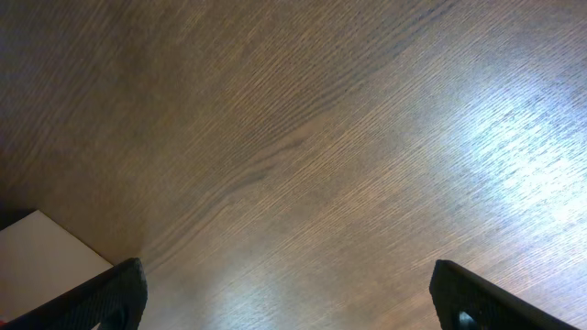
What's the camera-distance offset of the surface at <481, 162> beyond the surface at <77, 297>?
Answer:
It's 7.8 inches farther away.
Depth of the surface at <32, 78> from the viewer?
Answer:
It's roughly 10.7 inches from the lens.
Depth estimate for the surface at <454, 174>, please.
Answer:
Roughly 10.7 inches from the viewpoint.
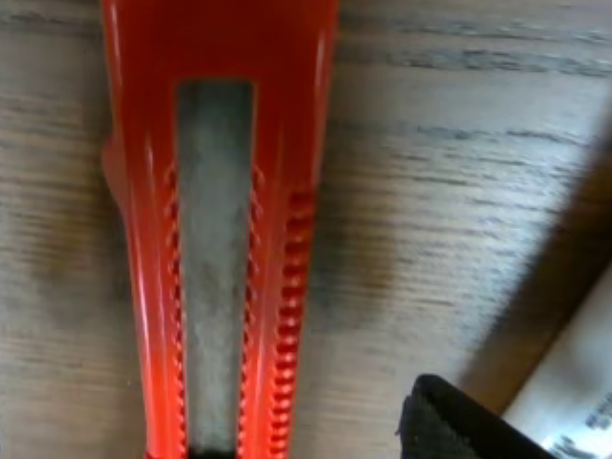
Depth of the surface at <163, 117> from the viewer?
Answer:
It's roughly 2.6 inches from the lens.
Depth estimate for the surface at <567, 246>, please.
Answer:
Roughly 3.8 inches from the viewpoint.
